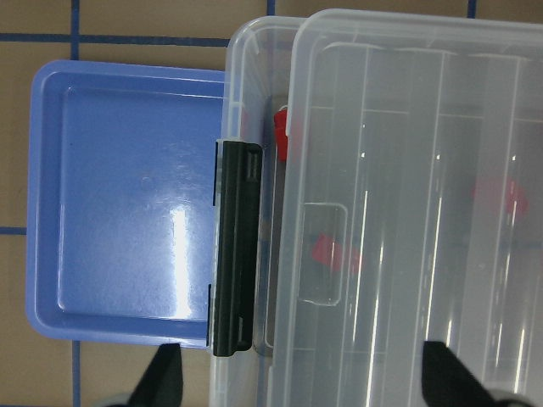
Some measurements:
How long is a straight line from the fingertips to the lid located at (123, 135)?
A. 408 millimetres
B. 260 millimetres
A
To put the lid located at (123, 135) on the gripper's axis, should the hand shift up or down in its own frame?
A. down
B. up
B
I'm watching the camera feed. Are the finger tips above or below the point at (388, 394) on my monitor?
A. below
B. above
B
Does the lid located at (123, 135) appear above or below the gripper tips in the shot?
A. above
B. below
A
